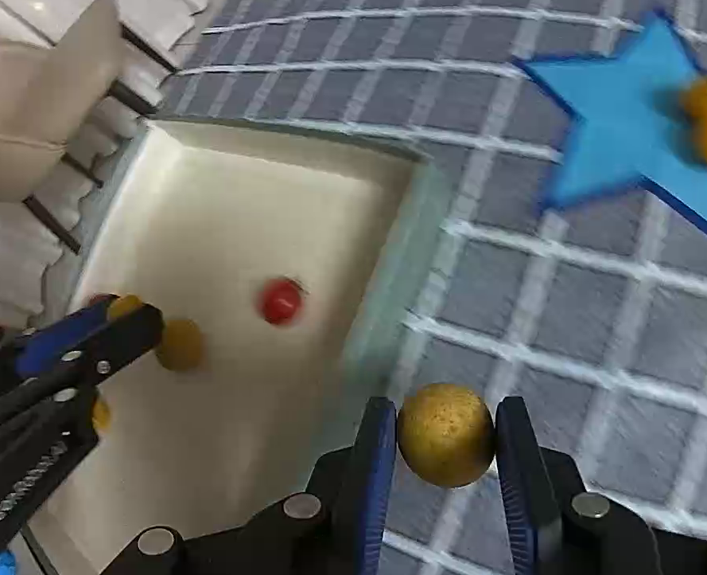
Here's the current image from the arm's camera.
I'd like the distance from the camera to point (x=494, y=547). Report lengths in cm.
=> ~15.6 cm
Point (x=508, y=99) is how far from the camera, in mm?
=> ~205 mm
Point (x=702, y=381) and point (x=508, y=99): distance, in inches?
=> ~5.8 in
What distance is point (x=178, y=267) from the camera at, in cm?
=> ~27.0 cm
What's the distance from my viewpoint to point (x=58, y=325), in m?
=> ~0.181 m
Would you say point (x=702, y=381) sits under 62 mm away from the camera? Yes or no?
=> no
